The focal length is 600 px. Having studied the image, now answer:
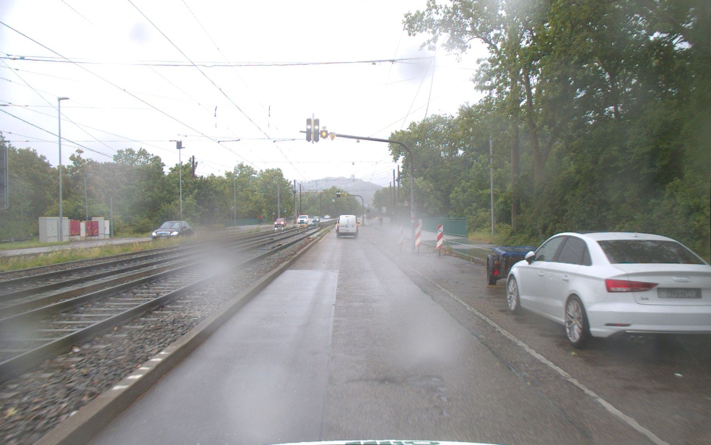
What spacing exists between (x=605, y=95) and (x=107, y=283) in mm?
18992

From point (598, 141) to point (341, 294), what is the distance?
11738 millimetres

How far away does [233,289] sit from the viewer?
1235 centimetres

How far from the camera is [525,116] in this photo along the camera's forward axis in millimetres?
24605

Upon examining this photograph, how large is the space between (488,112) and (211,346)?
27124 millimetres

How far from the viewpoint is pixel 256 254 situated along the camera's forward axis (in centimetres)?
2542

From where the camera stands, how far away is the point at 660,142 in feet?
54.0

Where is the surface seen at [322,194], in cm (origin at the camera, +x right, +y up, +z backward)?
(-204, 120, -3128)

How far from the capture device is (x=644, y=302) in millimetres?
6642

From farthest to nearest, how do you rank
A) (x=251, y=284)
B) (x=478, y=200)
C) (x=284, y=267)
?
(x=478, y=200) > (x=284, y=267) > (x=251, y=284)

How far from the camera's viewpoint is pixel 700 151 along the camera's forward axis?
48.1ft

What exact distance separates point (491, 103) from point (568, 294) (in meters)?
22.7

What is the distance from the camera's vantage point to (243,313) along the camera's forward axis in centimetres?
933

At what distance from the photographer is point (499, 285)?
45.1 ft

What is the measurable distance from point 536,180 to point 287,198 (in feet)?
41.0

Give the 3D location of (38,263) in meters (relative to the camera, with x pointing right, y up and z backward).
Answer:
(-10.00, -1.32, -18.53)

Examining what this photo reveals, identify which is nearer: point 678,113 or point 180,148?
point 678,113

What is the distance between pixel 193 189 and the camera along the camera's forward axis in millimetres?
73959

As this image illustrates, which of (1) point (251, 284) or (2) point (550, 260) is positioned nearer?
(2) point (550, 260)

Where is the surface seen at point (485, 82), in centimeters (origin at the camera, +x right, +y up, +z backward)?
(527, 548, -2532)

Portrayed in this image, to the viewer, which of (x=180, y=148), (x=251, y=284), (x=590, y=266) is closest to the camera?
(x=590, y=266)

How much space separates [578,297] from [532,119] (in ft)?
71.2

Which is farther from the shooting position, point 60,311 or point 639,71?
point 639,71
